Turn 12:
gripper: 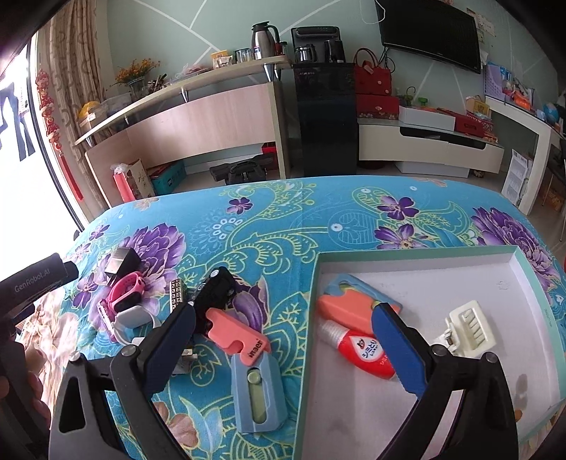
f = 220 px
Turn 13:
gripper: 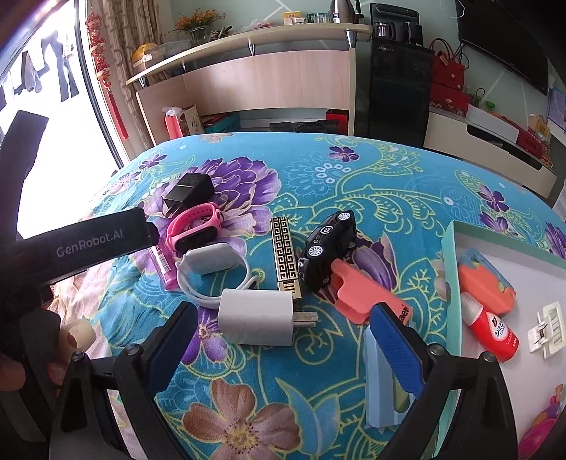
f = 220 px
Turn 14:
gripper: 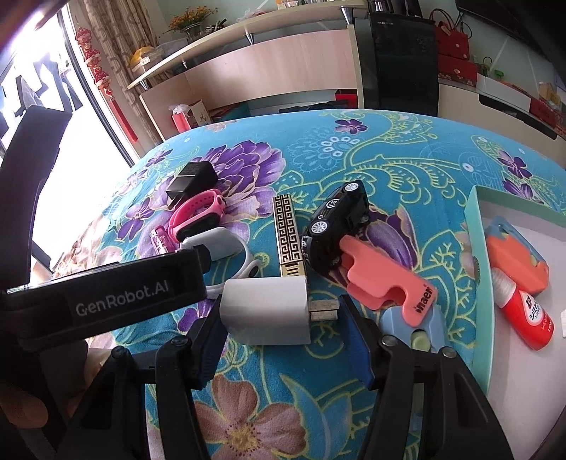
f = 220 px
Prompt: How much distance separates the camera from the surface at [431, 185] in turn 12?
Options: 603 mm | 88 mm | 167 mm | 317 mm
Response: 317 mm

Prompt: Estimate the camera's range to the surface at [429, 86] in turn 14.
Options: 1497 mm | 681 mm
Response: 681 mm

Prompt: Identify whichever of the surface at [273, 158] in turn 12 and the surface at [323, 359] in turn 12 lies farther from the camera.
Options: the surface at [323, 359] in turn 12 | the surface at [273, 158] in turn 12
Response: the surface at [273, 158] in turn 12

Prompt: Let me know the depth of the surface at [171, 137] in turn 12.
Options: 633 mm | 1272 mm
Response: 1272 mm

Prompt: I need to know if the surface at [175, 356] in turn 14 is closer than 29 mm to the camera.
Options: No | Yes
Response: No

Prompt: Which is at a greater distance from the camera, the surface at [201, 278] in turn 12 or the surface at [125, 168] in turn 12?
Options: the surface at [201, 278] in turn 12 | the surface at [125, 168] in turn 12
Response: the surface at [125, 168] in turn 12

